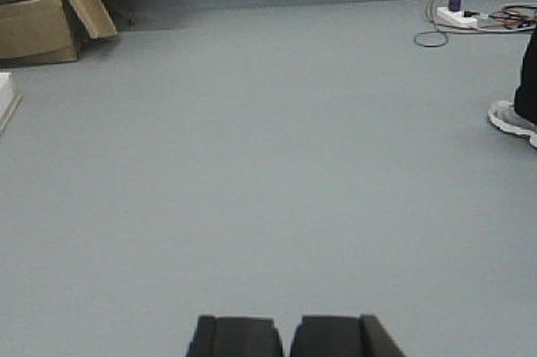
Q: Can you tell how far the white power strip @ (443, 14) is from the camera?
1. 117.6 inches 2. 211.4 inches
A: 1
